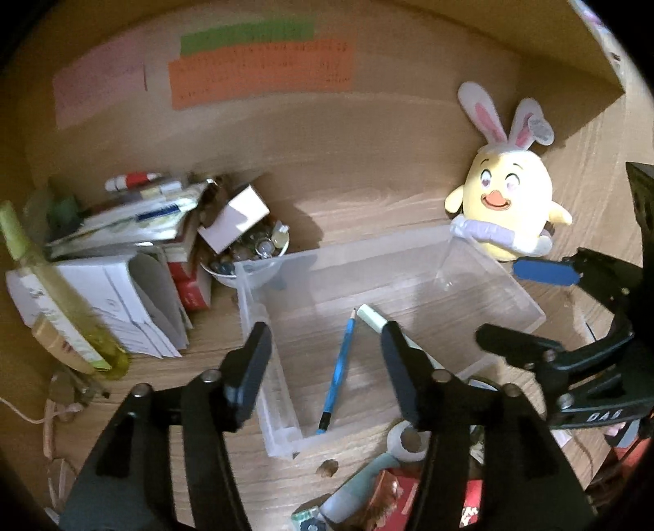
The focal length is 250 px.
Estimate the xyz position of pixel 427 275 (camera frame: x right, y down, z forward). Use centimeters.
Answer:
(13.5, 1.6, 31.7)

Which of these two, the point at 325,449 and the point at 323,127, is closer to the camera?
the point at 325,449

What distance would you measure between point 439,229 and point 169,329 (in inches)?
12.26

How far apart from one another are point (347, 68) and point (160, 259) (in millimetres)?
289

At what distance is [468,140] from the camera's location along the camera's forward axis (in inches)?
12.92

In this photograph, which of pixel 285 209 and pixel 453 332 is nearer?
pixel 453 332

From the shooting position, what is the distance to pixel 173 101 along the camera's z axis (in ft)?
0.643

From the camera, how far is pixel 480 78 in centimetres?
25.4

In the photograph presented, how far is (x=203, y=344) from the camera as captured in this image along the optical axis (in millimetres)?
237

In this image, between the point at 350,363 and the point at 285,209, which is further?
the point at 285,209

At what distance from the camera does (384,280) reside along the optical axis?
0.973ft

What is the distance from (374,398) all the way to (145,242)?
0.760ft

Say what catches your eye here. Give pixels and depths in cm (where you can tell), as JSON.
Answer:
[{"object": "pale green stick", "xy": [370, 315], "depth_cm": 25.2}, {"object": "clear plastic bin", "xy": [347, 249]}, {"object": "blue pencil", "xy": [337, 372], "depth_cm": 21.3}, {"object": "yellow-green bottle", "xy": [52, 295]}]

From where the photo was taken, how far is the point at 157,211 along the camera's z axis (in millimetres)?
177

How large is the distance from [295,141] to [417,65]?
19.7cm

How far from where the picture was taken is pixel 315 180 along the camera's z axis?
31.8 centimetres

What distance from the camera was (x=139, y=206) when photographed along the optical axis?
0.179 metres

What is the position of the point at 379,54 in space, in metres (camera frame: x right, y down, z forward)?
(0.064, -0.255, 0.221)
